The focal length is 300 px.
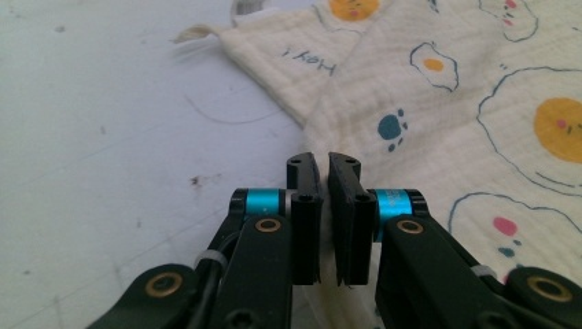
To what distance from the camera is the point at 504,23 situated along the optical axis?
19.9 cm

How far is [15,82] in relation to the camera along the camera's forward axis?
0.530 feet

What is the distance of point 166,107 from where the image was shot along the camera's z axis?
0.502 ft

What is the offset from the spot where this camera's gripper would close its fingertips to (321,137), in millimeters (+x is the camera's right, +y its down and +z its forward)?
(2, -18, 4)

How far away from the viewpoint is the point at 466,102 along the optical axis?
15.0 cm

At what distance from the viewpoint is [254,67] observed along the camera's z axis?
166mm

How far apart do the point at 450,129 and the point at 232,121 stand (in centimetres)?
10.2

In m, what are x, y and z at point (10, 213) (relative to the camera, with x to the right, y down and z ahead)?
(-0.113, 0.020, 0.119)

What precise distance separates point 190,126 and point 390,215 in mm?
107

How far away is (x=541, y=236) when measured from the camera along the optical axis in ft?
0.386

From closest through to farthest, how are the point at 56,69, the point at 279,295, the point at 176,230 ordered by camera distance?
the point at 279,295 < the point at 176,230 < the point at 56,69

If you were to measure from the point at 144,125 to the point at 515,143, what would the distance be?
0.595 ft

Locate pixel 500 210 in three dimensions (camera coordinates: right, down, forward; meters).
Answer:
(0.087, 0.019, 0.124)

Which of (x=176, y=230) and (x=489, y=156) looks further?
(x=489, y=156)

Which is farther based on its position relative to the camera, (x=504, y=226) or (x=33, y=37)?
(x=33, y=37)

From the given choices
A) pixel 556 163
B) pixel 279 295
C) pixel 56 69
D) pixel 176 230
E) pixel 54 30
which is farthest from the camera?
pixel 54 30

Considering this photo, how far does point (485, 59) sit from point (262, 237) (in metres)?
0.183

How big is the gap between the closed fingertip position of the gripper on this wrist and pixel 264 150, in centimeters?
3.6

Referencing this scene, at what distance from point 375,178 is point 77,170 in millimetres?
127

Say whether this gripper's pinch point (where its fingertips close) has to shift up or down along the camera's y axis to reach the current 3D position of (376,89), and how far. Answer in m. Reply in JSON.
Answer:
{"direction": "up", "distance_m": 0.042}

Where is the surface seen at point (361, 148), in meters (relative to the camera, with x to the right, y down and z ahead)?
(0.028, -0.006, 0.118)

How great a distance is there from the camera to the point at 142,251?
11.1 centimetres

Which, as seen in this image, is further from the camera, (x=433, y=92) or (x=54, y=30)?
(x=54, y=30)

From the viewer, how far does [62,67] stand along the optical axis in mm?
169

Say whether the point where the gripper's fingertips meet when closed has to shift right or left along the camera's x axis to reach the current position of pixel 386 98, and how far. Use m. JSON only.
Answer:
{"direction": "right", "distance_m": 0.033}

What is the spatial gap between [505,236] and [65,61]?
242 mm

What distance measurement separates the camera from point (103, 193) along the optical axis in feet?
0.407
